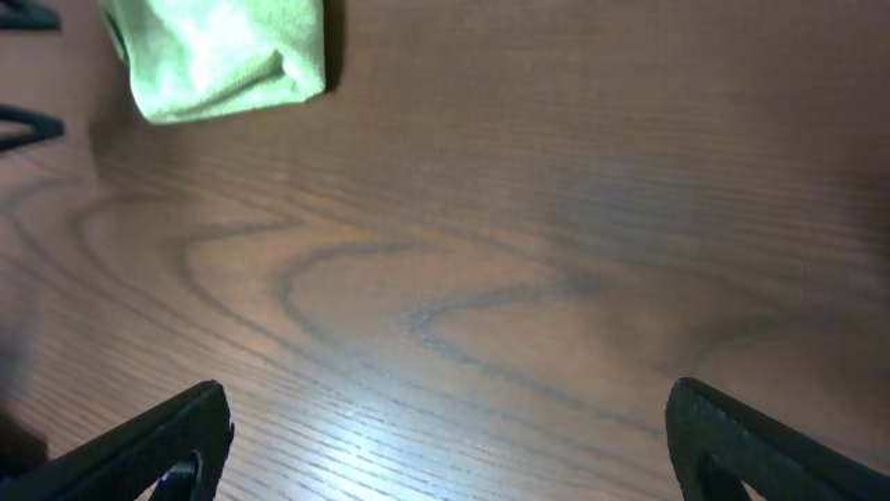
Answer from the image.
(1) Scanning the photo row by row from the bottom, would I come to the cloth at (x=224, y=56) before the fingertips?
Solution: No.
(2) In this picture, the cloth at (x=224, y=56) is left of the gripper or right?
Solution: Left.
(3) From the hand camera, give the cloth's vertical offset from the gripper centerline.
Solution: 2.5 in up relative to the gripper axis.
